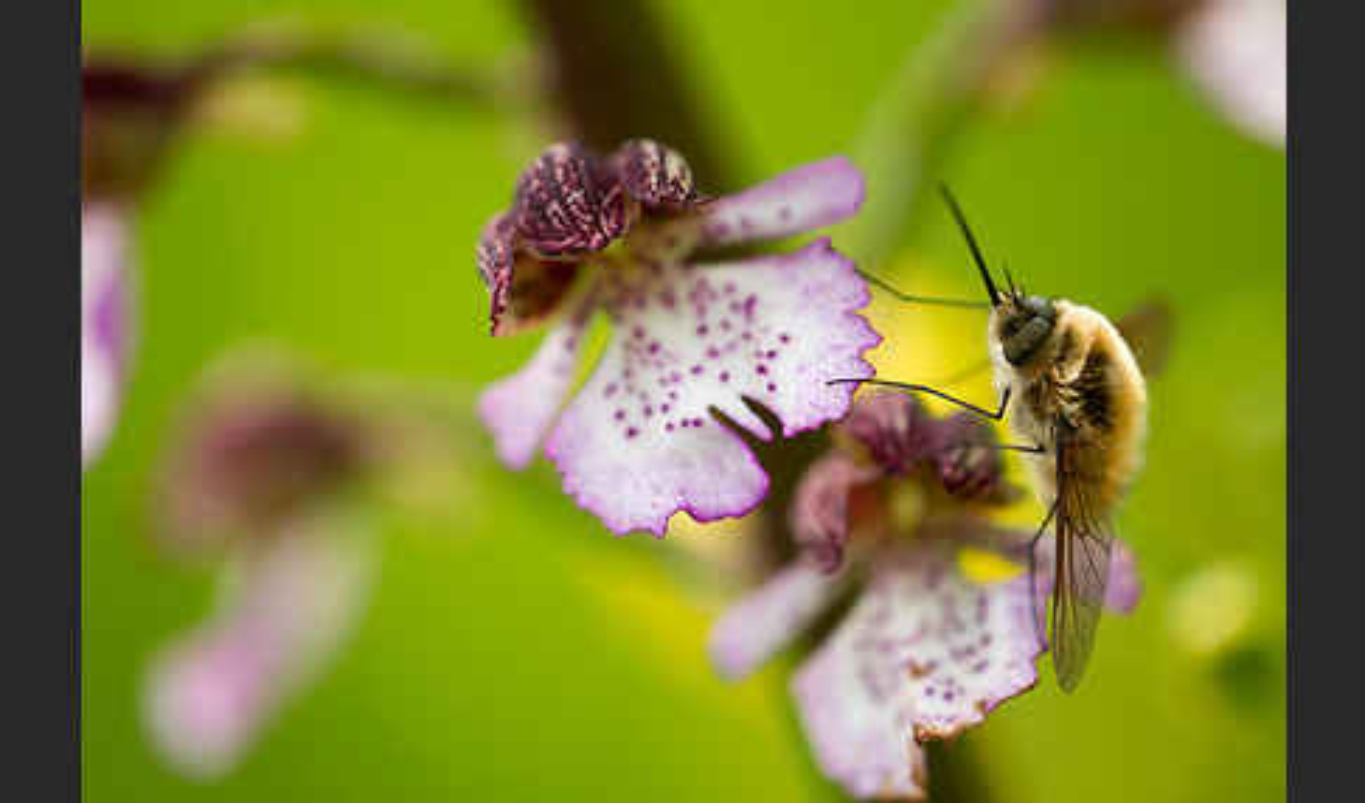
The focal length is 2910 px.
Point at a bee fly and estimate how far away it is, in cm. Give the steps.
Pixel: (1068, 428)
Endpoints: (945, 186), (1079, 680)
Size in pixels = √((1079 − 945)² + (680 − 186)²) = 512 px
Actual size ≈ 1.7 cm
Distance from the camera = focal length × actual size ÷ size in pixels = 2910 × 1.7 ÷ 512 = 9.7 cm
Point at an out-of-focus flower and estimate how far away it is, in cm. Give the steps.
Pixel: (268, 560)
Endpoints: (212, 776), (293, 386)
Size in pixels = √((293 − 212)² + (776 − 386)²) = 398 px
Actual size ≈ 2.0 cm
Distance from the camera = focal length × actual size ÷ size in pixels = 2910 × 2.0 ÷ 398 = 14.6 cm
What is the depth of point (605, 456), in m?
0.093
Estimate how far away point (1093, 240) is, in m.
0.188
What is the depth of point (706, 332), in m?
0.098
